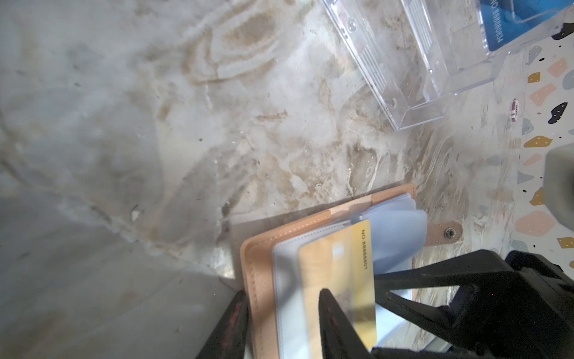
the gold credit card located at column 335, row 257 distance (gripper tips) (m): 0.039
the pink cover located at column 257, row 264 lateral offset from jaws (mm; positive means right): -11
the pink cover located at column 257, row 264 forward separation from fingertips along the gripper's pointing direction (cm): 0.8
